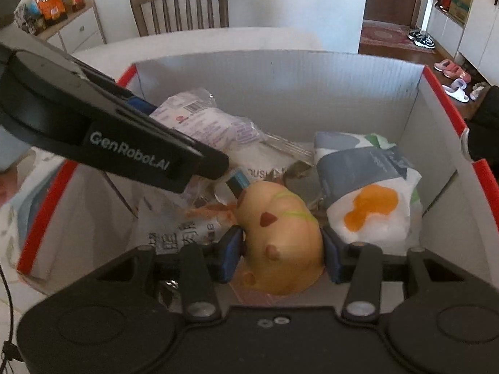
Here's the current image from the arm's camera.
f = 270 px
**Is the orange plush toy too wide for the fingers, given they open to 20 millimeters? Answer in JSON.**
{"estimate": true}

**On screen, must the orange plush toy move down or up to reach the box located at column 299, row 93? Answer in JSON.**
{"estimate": "up"}

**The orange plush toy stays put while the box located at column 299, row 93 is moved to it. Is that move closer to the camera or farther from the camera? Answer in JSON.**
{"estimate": "closer"}

